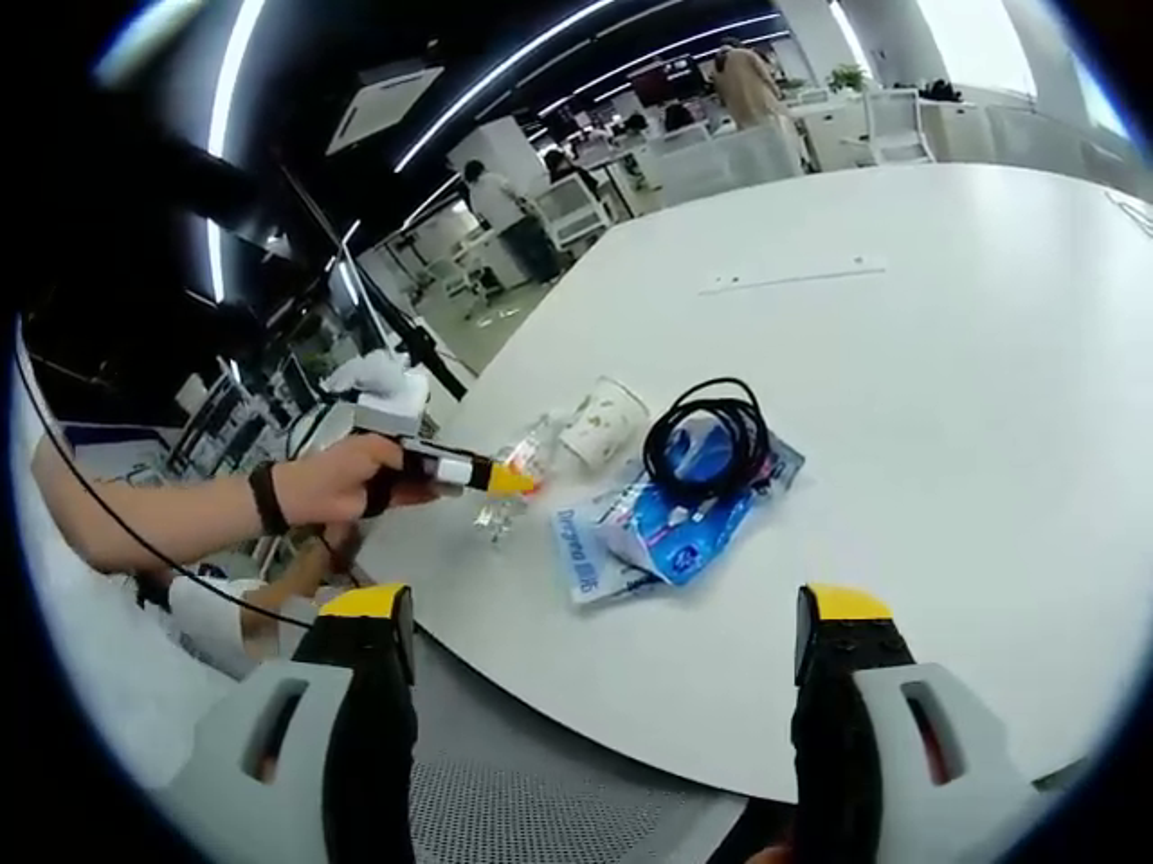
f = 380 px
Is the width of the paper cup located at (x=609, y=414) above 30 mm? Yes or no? Yes.
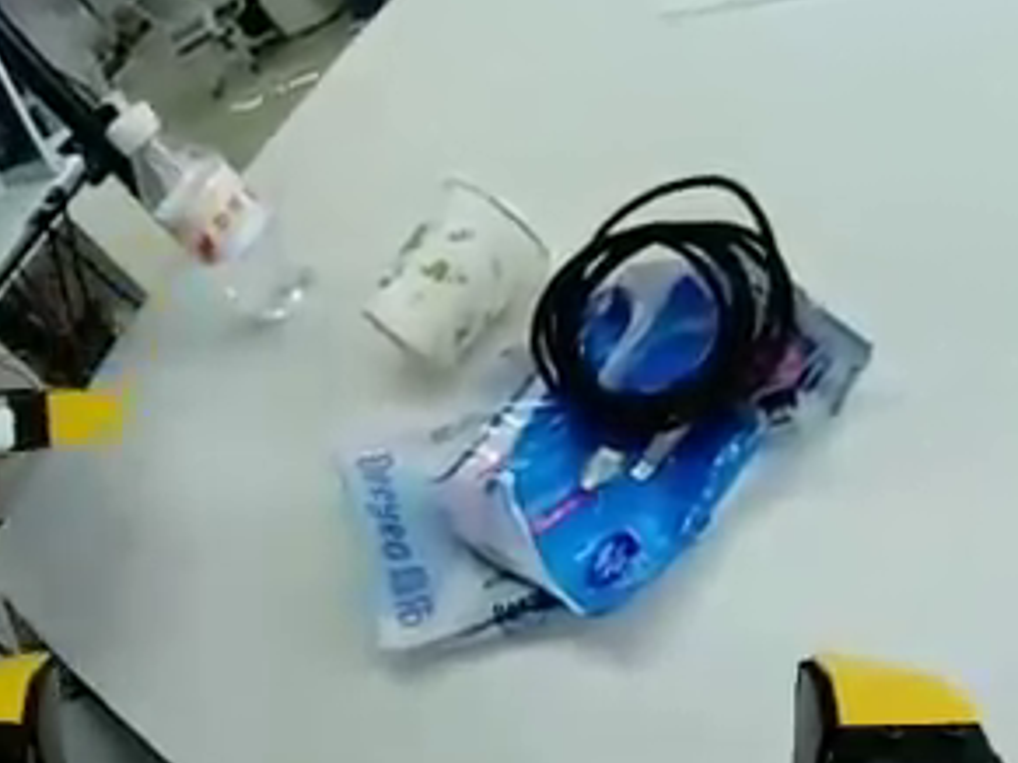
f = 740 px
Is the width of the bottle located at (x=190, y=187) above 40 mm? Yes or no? Yes.
